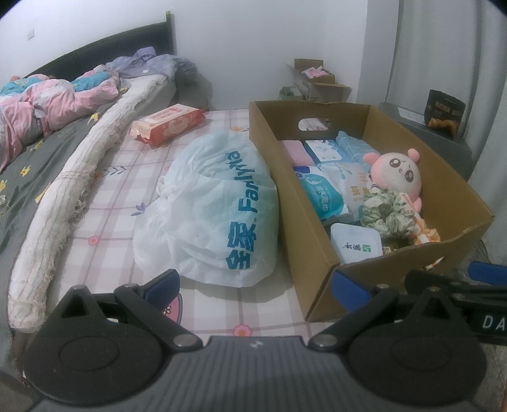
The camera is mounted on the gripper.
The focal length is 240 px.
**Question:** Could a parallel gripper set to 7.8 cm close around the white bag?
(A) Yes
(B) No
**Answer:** B

